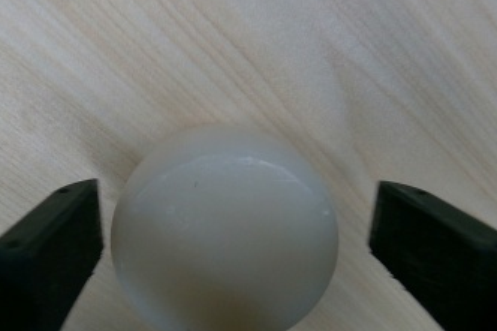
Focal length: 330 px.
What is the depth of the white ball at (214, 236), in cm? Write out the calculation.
Actual span ≈ 5.8 cm
Edges: (111, 236), (336, 236)
Span in the image = 336 - 111 = 225 px
Depth = focal length * actual span / span in the image = 330 * 5.8 / 225 = 8.5 cm
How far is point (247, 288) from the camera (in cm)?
8.4
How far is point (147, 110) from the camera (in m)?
0.111
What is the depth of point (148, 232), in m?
0.081
